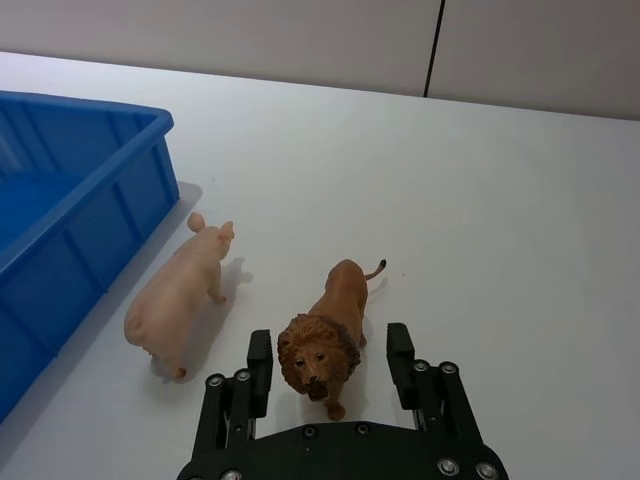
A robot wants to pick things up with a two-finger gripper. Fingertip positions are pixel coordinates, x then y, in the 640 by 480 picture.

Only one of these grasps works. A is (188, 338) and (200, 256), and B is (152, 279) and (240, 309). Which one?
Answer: B

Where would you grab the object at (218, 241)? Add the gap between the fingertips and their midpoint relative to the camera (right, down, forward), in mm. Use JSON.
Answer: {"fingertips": [[104, 340], [221, 366]], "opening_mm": 69, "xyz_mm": [-84, 60, 208]}

